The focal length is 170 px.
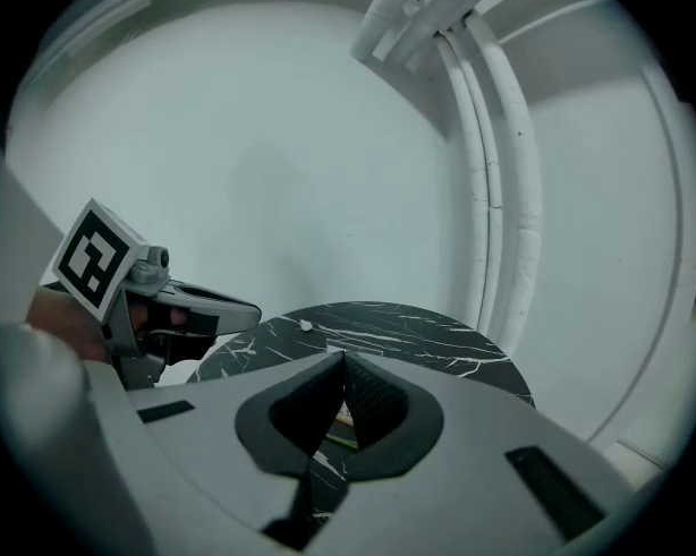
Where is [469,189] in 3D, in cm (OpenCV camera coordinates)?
(61.9, -44.3, 69.9)

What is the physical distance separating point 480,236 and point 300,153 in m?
0.755

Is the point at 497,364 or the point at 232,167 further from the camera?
the point at 232,167

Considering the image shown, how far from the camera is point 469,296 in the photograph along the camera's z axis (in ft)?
2.052

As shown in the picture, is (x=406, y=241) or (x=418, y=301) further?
(x=418, y=301)

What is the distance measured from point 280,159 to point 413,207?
621 millimetres

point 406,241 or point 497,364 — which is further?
point 406,241

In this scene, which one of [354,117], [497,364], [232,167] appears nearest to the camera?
[497,364]

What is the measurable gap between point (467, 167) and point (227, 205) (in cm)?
110.7

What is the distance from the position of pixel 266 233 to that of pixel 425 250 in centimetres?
74.4

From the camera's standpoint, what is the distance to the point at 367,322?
1.855 feet

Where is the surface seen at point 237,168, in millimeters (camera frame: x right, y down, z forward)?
(-410, -404, 499)

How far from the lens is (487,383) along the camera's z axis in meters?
0.259

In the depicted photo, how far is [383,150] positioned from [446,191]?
16.40 inches

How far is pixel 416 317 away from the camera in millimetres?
555

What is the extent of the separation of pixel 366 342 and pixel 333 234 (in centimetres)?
43.0

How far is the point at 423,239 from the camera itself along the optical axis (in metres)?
0.814

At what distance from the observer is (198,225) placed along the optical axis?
0.501 m

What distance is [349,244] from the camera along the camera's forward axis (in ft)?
2.314

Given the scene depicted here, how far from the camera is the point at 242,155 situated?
0.492 metres

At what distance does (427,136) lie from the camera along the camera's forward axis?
0.698 metres

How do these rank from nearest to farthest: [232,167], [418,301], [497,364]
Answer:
1. [497,364]
2. [232,167]
3. [418,301]

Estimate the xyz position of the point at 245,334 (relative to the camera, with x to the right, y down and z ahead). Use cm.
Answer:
(-34.9, 19.6, 52.2)
